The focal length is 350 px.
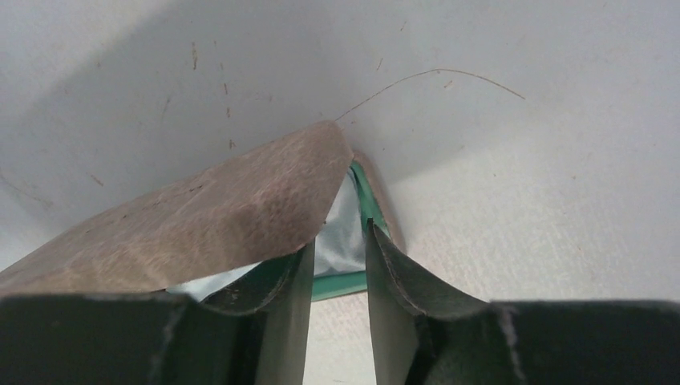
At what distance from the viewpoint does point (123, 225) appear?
0.414ft

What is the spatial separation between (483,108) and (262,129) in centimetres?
9.9

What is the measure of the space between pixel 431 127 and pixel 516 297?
0.312 ft

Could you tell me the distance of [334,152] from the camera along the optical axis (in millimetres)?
112

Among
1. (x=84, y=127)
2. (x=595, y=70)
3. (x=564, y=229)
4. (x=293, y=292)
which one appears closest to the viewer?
(x=293, y=292)

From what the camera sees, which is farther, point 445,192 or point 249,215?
point 445,192

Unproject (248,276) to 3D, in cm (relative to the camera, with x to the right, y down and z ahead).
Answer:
(-2.5, 2.2, 9.0)

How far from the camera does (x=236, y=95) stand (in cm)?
16.2

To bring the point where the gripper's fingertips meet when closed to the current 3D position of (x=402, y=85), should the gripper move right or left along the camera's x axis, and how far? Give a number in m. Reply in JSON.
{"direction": "right", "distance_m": 0.027}

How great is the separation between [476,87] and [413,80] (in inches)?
1.00

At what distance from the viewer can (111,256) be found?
99mm

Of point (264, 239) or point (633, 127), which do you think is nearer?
point (264, 239)

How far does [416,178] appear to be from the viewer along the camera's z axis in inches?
6.21

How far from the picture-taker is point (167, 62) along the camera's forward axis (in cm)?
16.4

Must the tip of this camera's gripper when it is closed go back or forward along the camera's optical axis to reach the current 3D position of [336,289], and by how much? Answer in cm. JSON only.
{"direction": "forward", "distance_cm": 3.2}

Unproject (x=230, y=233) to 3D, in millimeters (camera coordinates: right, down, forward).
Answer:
(-28, 10, 87)

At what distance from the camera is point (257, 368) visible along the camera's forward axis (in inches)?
2.18

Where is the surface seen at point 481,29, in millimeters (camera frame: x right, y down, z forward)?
(53, -62, 130)

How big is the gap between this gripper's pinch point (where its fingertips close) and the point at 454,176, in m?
0.056

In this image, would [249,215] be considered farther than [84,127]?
No

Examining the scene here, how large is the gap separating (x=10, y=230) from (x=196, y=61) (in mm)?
197

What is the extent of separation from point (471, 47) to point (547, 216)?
80mm

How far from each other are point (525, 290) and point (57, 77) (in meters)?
0.263

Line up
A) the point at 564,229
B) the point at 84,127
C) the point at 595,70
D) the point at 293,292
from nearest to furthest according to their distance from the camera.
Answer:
1. the point at 293,292
2. the point at 595,70
3. the point at 564,229
4. the point at 84,127

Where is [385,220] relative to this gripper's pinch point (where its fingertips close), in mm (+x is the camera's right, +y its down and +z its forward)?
(22, -4, 16)

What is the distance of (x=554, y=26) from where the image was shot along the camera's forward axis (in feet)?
0.408

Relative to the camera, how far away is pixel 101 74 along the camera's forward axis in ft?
0.570
